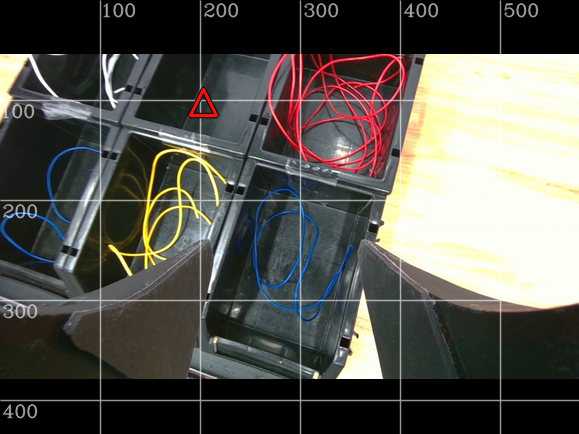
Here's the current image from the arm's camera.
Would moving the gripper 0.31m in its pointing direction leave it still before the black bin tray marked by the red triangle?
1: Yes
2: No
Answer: 2
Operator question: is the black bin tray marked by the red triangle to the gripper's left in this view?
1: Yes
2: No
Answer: 1
